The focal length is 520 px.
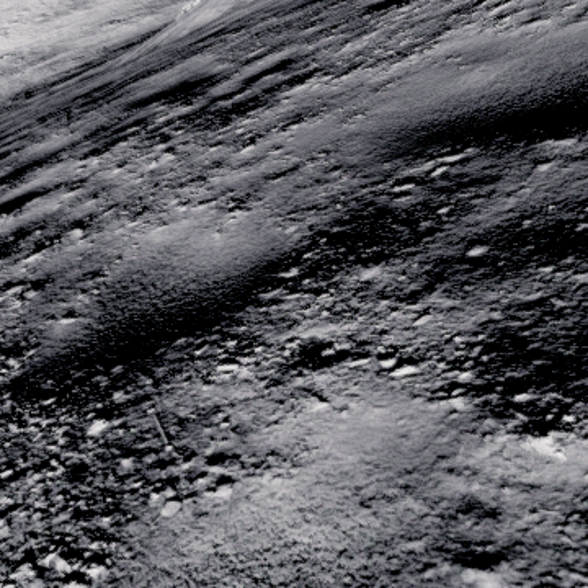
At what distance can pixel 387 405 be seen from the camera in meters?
1.15

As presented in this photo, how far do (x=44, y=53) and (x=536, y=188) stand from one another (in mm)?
46982

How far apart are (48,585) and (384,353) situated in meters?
0.86

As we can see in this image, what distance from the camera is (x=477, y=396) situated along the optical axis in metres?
1.09

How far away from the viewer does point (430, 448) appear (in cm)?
104

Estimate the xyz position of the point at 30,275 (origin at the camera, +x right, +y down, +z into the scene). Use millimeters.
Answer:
(-1347, -103, 2565)

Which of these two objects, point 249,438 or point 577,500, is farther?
point 249,438

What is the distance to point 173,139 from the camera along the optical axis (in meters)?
3.61

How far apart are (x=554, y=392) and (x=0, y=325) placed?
6.92ft

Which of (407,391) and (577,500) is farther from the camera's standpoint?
(407,391)

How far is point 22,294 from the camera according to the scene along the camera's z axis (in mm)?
2399

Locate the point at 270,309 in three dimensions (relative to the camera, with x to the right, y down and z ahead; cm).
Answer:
(-8, 4, 157)

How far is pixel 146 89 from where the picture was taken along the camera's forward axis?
18.9 ft

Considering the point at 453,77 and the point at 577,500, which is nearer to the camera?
the point at 577,500

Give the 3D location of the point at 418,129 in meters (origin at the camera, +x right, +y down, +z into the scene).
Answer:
(0.52, -0.70, 2.17)

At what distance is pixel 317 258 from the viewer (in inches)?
66.5

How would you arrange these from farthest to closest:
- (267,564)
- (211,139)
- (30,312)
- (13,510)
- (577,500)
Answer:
(211,139), (30,312), (13,510), (267,564), (577,500)

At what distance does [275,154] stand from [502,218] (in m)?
1.38

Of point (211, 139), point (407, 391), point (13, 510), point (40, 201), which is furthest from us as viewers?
point (40, 201)

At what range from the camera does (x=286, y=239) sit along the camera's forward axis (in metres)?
1.86

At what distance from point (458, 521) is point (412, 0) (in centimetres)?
419

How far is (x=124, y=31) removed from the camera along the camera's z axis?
3542cm

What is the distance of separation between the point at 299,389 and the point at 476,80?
71.2 inches
